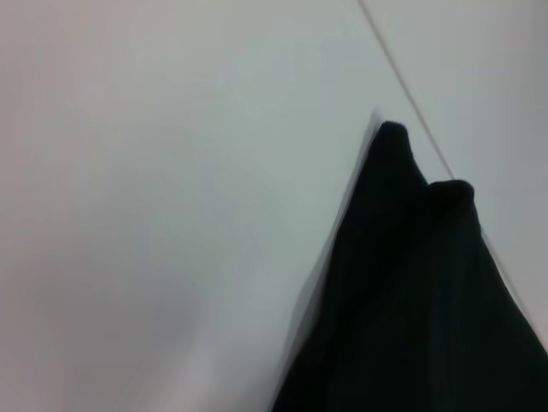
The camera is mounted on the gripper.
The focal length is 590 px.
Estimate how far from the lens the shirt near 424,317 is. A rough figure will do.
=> 0.24 meters, roughly.
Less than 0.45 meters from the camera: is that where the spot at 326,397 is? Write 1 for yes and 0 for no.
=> 1
